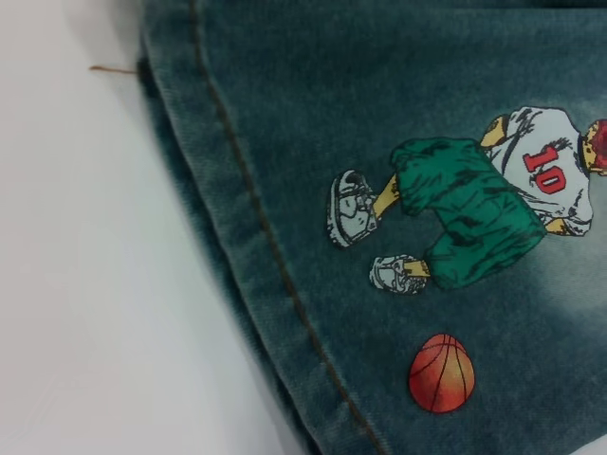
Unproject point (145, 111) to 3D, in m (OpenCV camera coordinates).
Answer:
(-0.044, -0.034, 0.167)

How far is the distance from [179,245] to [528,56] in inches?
6.69

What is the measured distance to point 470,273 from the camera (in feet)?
0.705

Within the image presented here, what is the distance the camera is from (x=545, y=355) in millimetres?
223

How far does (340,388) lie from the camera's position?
17.9cm

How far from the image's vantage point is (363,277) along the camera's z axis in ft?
0.633

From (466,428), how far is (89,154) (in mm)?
152

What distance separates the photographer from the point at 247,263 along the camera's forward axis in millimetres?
172

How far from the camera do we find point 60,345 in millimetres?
147

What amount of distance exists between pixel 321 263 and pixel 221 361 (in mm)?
45

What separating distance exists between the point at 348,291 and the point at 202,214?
0.054 m

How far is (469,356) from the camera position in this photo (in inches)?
8.18

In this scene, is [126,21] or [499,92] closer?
[126,21]

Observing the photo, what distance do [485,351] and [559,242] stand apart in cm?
6.0

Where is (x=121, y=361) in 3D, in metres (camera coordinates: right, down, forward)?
(-0.046, 0.035, 0.153)

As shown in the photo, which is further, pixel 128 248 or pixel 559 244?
pixel 559 244

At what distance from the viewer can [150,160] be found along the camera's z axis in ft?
0.543

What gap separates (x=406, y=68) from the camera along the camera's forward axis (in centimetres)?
21.1

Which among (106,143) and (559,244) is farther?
(559,244)

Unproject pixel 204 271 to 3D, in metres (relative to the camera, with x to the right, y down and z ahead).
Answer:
(-0.027, 0.012, 0.168)

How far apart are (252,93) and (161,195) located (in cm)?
4.3
